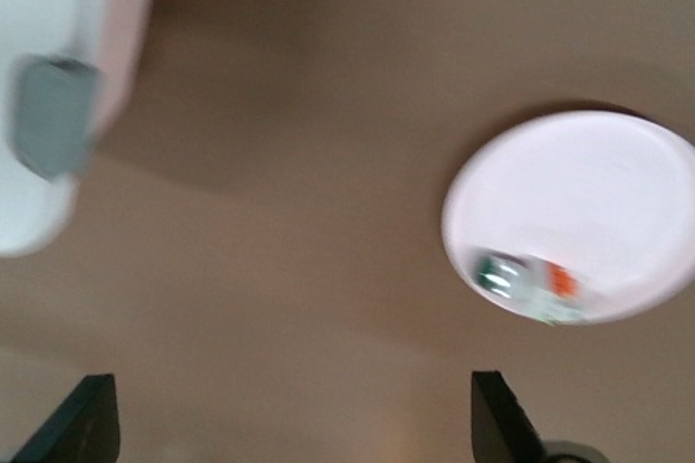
- required lateral move for the pink plate located at (587,215): right
- range to the pink plate located at (587,215): 44.3 cm
